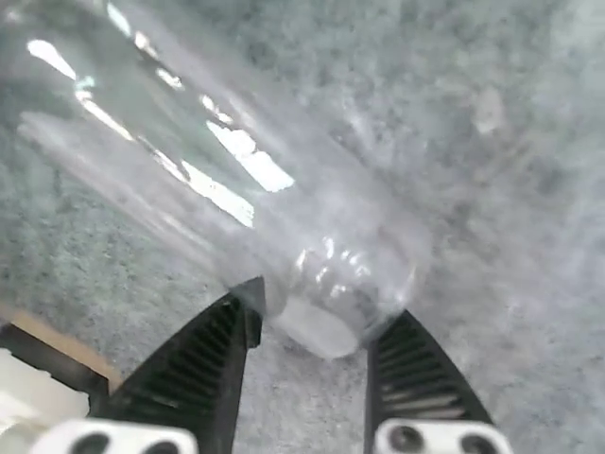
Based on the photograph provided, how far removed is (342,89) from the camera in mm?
105

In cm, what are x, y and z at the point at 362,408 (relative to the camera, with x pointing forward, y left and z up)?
(16.0, -1.9, -6.7)

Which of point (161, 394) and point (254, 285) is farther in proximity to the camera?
point (254, 285)

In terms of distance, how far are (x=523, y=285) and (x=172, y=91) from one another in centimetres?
11.3

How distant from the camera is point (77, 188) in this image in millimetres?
123

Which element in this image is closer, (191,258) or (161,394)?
(161,394)

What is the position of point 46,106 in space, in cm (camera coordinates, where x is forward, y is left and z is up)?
(10.5, 6.5, 3.0)

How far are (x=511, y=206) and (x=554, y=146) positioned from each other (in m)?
0.019

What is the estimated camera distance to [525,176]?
11.3 centimetres

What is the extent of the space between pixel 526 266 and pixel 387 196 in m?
0.048

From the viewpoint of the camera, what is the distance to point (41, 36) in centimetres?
9.7

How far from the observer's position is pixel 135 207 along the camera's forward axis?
0.118 metres

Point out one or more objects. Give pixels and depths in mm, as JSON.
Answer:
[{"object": "capless bottle", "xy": [235, 160], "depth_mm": 108}]

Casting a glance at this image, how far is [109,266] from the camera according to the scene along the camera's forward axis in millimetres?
136

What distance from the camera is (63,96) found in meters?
0.103

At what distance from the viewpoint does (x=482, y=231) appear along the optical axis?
0.399 feet

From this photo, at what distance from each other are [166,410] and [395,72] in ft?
0.294
